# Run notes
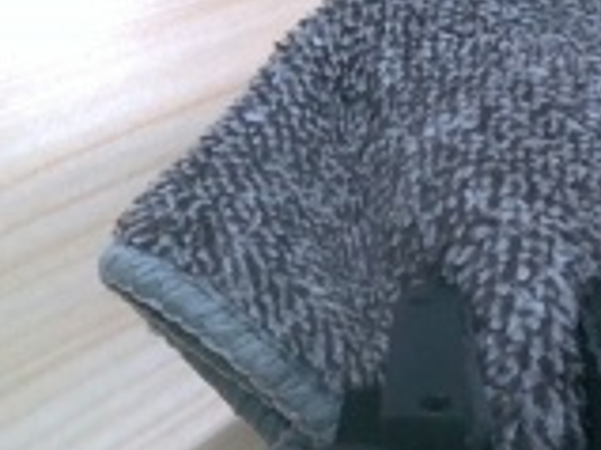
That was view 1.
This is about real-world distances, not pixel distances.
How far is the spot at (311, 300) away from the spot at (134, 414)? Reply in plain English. Straight-line distance, the spot at (311, 300) to the spot at (134, 414): 96mm.
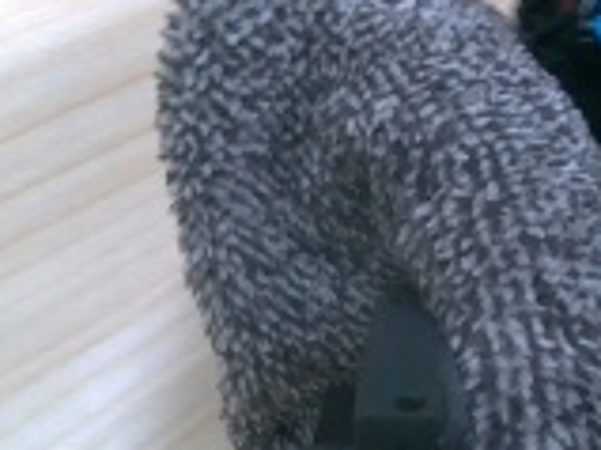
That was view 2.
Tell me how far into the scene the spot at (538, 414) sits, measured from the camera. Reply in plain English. From where the picture was taken, the spot at (538, 414) is about 72mm away.
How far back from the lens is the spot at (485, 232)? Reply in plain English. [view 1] The depth of the spot at (485, 232) is 97mm.
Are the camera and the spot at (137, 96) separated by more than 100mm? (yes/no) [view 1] yes
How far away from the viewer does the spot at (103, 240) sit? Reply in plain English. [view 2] The distance between the camera and the spot at (103, 240) comes out to 194mm.
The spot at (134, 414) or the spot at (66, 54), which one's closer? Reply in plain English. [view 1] Checking the spot at (66, 54) against the spot at (134, 414), the one with less depth is the spot at (134, 414).
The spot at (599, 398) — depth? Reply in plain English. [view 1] By my estimate, the spot at (599, 398) is 79mm from the camera.
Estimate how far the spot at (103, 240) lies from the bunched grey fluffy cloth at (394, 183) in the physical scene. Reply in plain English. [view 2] The straight-line distance between the bunched grey fluffy cloth at (394, 183) and the spot at (103, 240) is 117mm.
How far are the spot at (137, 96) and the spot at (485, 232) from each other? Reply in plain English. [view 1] Between the spot at (137, 96) and the spot at (485, 232), the distance is 171mm.
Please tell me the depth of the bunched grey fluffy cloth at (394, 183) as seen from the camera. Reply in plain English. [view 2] Looking through the camera, the bunched grey fluffy cloth at (394, 183) is about 90mm away.
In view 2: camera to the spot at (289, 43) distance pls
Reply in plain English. The range from the camera to the spot at (289, 43) is 100mm.
